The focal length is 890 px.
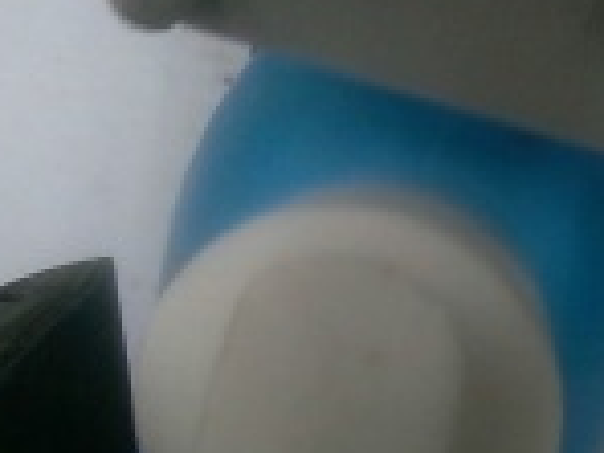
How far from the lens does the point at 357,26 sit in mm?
66

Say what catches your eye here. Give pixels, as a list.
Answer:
- white cap [348, 430]

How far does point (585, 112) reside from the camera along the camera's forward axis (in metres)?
0.07

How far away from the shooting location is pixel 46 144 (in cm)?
39.5

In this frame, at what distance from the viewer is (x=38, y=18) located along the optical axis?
1.265 ft

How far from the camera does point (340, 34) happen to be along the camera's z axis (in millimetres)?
67

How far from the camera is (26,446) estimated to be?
0.312 ft

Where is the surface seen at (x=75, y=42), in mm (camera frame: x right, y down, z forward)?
(-91, -76, 384)

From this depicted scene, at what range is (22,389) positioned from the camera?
95mm

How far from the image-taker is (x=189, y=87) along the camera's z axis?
377 mm
